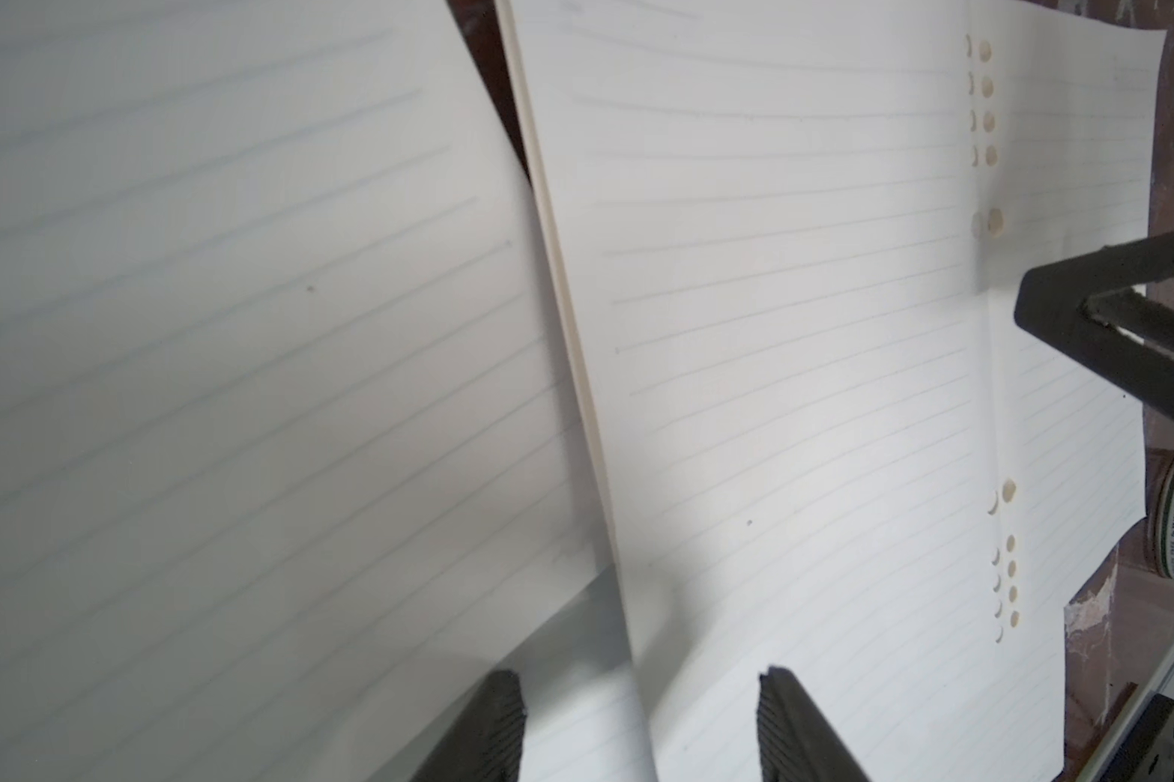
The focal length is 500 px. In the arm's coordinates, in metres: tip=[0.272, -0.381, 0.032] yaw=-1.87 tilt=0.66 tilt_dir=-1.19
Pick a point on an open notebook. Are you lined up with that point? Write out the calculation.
Open notebook: pixel (781, 353)
Spot straight below the gripper: (604, 657)
Offset right in the picture: about 0.045 m
Offset up in the picture: about 0.061 m
Picture right, in the arm's axes = (cos(yaw), sin(yaw)) = (cos(-1.87), sin(-1.87)) = (-0.295, -0.956)
Picture up, in the arm's axes = (-sin(yaw), cos(yaw)) = (0.956, -0.295)
Move = offset right * picture right + offset up * picture up = 0.045 * (-0.295, -0.956) + 0.061 * (0.956, -0.295) = (0.045, -0.061) m
Goal = tip + move = (0.272, -0.381) + (0.045, -0.061) = (0.317, -0.442) m
Distance to move = sqrt(0.045^2 + (-0.061)^2) = 0.076 m
Lined up (within 0.02 m)? 0.076 >= 0.02, so no
